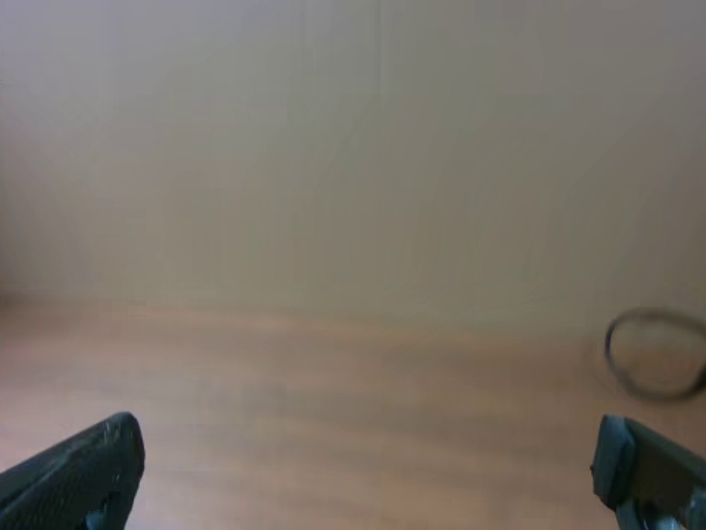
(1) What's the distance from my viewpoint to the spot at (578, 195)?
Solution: around 0.544 m
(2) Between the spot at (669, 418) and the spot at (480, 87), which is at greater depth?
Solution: the spot at (480, 87)
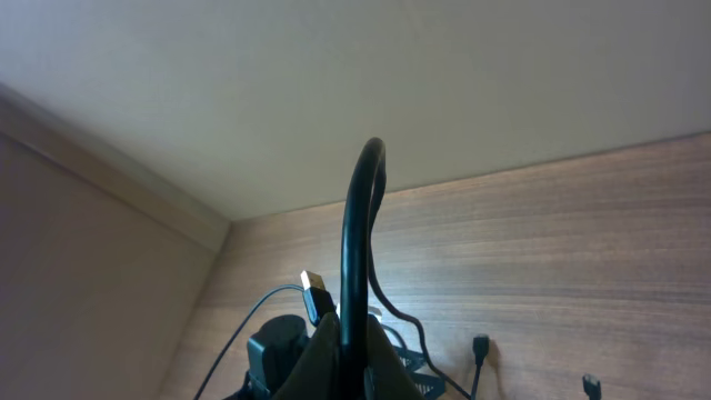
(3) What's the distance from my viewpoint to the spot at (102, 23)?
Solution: around 0.560 m
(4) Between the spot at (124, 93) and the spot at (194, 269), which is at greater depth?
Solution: the spot at (194, 269)
